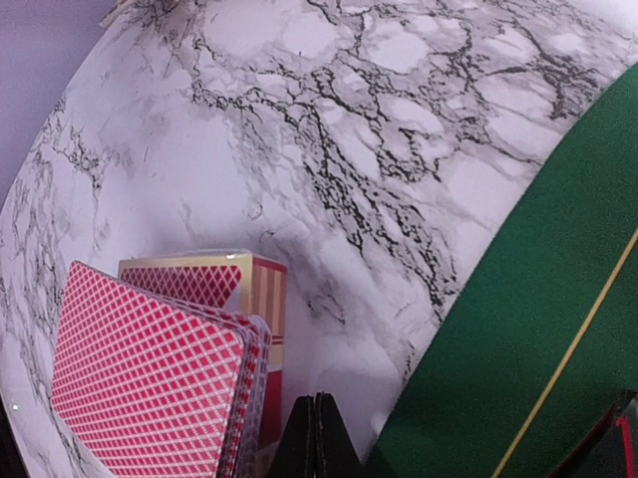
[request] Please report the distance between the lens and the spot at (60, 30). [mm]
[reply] about 238mm
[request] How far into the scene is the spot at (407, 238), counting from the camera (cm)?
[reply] about 10.0cm
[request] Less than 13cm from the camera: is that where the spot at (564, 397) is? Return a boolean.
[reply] true
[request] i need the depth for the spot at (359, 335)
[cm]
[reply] about 9.8cm
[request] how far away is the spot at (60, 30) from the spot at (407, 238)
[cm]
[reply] about 37.6cm
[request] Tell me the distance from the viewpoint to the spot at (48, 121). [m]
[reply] about 0.251m
